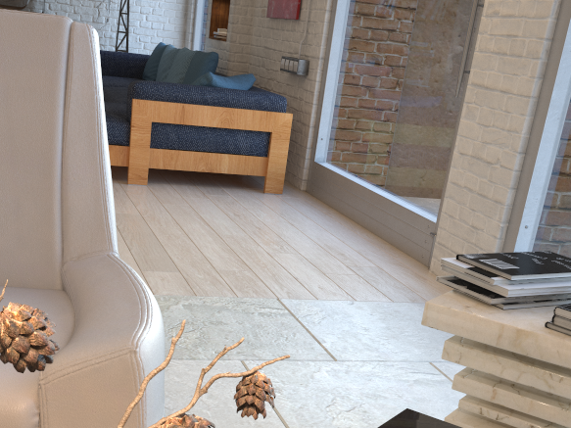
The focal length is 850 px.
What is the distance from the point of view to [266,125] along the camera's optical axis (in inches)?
232

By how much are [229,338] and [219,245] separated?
4.55ft

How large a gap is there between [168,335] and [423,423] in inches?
58.2

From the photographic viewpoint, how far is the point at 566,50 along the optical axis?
3.62 meters

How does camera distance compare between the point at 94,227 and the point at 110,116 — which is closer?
the point at 94,227

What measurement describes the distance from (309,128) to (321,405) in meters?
3.84

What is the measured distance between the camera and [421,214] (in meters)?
4.61

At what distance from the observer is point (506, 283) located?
1.98 m

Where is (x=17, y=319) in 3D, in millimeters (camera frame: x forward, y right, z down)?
(408, -130, 50)

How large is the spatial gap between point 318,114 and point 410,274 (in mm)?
2126

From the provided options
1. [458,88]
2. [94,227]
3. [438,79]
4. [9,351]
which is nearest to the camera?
[9,351]

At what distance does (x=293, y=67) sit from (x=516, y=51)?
8.78 ft

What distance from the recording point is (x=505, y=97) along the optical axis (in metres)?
3.90

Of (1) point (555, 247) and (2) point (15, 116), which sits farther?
(1) point (555, 247)

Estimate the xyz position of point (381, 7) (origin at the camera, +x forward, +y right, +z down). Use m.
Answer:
(5.45, 0.56, -1.18)

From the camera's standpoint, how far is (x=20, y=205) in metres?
1.99

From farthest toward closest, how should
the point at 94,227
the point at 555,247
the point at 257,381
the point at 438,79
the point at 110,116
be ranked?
1. the point at 110,116
2. the point at 438,79
3. the point at 555,247
4. the point at 94,227
5. the point at 257,381

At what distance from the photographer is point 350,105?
19.0ft

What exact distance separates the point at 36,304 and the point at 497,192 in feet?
8.34

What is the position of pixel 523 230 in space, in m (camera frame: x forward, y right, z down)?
(3.76, 1.01, 0.08)

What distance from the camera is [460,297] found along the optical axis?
2028 millimetres

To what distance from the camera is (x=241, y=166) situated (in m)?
5.93

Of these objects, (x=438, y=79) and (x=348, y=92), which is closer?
(x=438, y=79)
